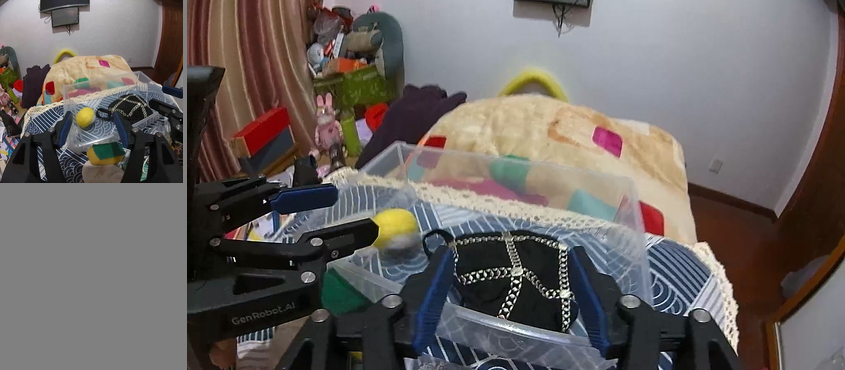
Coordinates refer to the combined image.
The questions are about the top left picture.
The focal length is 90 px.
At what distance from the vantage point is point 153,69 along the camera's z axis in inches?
73.03

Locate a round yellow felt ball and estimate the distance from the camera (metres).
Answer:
(85,117), 0.186 metres

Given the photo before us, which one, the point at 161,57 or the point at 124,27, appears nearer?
the point at 124,27

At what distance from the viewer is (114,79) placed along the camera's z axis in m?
0.25

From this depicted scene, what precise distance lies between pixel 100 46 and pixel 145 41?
3.483ft

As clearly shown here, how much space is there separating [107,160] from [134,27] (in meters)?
1.87

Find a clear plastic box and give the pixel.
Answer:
[142, 78]

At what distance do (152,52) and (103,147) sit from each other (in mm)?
2374

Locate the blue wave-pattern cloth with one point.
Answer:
(68, 159)

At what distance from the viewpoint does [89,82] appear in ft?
0.77

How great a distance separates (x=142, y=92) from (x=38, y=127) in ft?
1.18

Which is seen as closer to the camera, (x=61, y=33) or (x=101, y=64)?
(x=101, y=64)

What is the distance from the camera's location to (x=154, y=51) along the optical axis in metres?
1.59

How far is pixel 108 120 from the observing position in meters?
0.21

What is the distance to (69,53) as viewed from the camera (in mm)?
1259

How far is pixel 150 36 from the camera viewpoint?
130.2cm

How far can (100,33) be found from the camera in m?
1.17

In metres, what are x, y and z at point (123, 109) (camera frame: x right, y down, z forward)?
(0.075, 0.041, 0.188)

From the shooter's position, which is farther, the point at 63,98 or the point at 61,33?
the point at 61,33

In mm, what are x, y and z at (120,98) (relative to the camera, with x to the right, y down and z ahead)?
(80, 21, 230)
